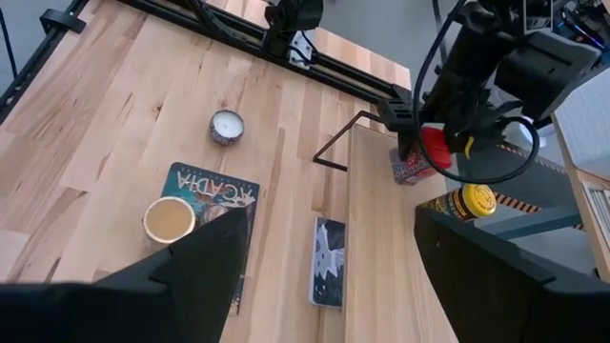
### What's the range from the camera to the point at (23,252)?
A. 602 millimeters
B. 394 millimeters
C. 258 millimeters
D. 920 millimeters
B.

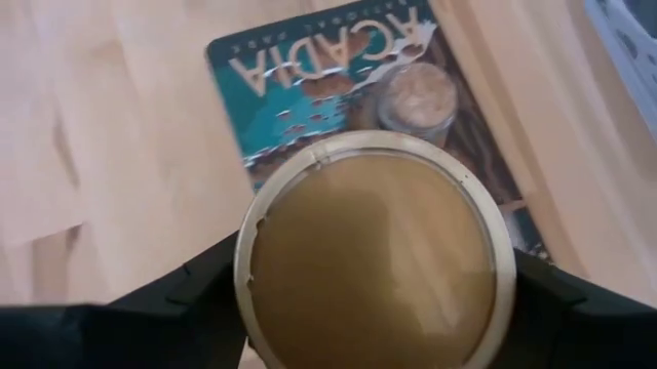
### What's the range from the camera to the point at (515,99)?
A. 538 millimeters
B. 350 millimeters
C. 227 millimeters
C.

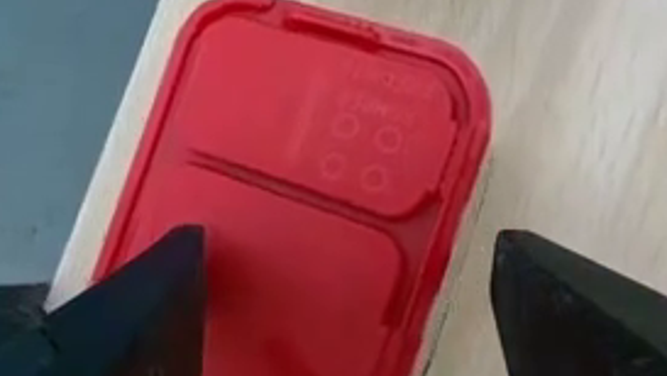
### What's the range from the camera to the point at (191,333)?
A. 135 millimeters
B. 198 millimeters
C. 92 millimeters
C.

